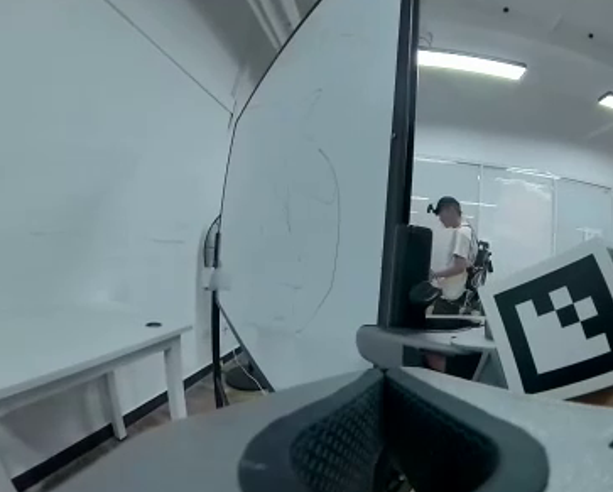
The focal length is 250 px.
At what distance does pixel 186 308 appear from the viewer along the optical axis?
187.2cm

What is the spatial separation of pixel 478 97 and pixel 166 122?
3.669 m

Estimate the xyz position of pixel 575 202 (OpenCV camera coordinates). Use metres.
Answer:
(3.691, -0.649, 2.276)

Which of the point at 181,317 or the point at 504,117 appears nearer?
the point at 181,317

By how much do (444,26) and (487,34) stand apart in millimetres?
491

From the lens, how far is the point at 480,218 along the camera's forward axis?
2.711 metres

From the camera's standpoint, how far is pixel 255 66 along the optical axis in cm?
227.8

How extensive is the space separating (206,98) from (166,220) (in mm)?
938

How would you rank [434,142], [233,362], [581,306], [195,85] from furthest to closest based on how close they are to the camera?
[434,142] → [233,362] → [195,85] → [581,306]

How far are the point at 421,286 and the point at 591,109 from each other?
15.524 ft

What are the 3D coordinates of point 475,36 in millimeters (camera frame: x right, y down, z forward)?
(1678, -2360, 1892)

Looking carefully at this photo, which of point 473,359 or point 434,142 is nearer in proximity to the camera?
point 473,359

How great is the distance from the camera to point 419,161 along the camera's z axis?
2.947 meters

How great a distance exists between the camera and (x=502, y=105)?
2.593 m

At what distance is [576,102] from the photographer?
198.6 centimetres

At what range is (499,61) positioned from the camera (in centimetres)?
148.2

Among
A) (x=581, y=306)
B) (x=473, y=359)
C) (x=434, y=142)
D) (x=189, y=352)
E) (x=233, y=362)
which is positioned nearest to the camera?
(x=581, y=306)

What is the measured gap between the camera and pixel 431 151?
289.5cm

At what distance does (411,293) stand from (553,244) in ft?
12.660

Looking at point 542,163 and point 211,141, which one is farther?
point 542,163

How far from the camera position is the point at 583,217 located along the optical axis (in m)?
2.230

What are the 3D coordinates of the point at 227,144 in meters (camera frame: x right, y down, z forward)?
(-0.697, -0.845, 2.137)

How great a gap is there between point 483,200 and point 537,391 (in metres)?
3.453
